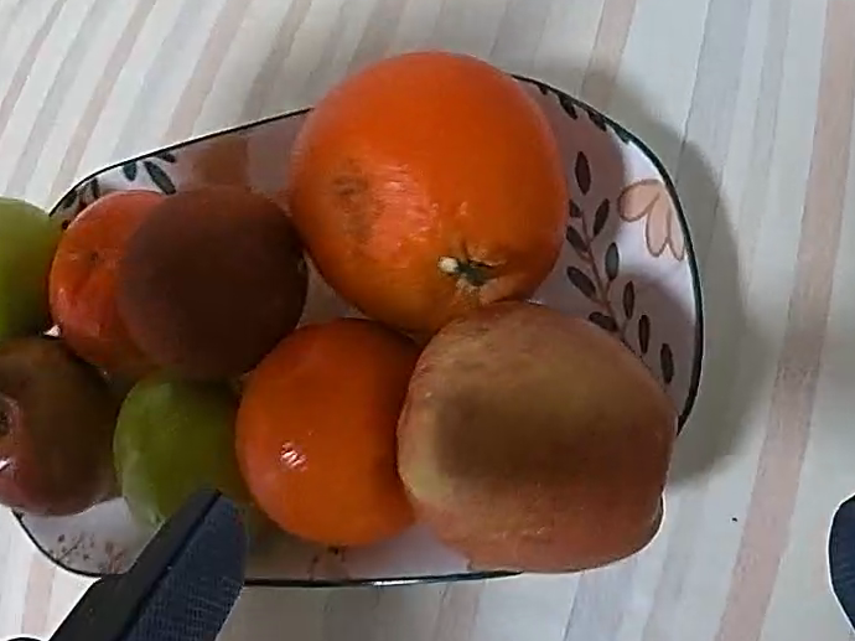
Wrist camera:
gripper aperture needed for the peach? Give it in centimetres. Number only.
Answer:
6.0
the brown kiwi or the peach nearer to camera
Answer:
peach
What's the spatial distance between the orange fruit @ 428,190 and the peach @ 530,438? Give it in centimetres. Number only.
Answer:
6.2
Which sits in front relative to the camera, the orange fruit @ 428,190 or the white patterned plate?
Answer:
orange fruit
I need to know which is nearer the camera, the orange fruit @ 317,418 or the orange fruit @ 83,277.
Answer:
orange fruit @ 317,418
